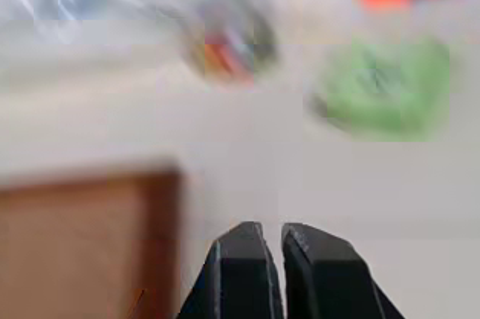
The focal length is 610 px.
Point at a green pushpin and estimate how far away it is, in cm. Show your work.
Pixel: (390, 93)
Endpoints: (326, 73), (444, 93)
Span in the image = √((444 - 326)² + (93 - 73)²) = 120 px
Actual span ≈ 6.5 cm
Depth = focal length · actual span / span in the image = 610 · 6.5 / 120 = 33.0 cm
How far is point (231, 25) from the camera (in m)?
0.411
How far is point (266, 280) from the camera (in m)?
0.077
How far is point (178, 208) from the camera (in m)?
0.285
